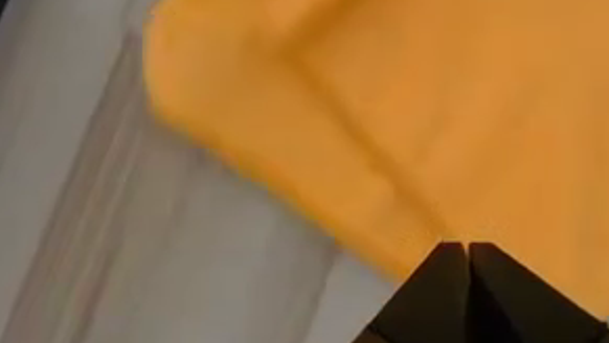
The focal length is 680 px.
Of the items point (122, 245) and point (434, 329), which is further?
point (122, 245)

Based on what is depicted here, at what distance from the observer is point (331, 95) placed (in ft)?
0.75

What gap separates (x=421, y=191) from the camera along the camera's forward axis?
22.8cm

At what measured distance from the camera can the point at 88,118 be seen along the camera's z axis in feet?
0.78

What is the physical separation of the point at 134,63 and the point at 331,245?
9.0 cm

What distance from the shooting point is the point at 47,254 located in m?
0.24

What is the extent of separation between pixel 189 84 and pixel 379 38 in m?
0.06

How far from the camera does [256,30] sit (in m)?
0.23

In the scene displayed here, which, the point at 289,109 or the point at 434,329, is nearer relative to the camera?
the point at 434,329

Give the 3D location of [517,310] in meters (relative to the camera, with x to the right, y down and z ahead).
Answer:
(0.025, 0.016, 0.076)

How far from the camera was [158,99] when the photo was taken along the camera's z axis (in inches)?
8.89

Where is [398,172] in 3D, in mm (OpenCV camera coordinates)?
(32, 0, 229)

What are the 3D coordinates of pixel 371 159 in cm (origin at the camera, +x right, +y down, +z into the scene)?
(2.3, -0.4, 22.9)

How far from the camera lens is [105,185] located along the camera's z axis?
0.780ft

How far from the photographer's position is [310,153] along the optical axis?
230 mm

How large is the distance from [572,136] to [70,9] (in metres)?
0.17

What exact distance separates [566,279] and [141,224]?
0.476 feet

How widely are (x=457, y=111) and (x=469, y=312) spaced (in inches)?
6.05

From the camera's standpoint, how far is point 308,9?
0.22 meters

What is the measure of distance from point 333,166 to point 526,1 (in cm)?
8.8
